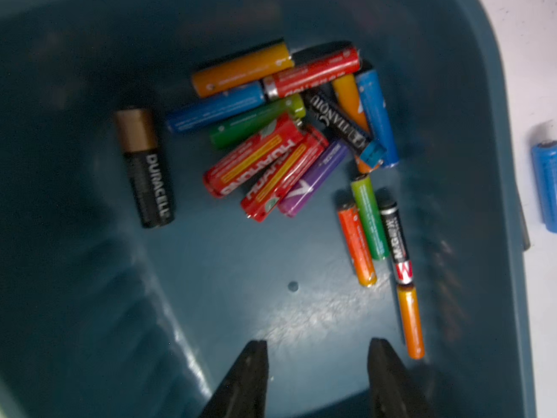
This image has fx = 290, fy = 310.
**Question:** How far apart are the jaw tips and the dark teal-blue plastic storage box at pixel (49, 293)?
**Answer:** approximately 9 cm

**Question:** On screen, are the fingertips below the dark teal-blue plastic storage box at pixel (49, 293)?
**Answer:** yes

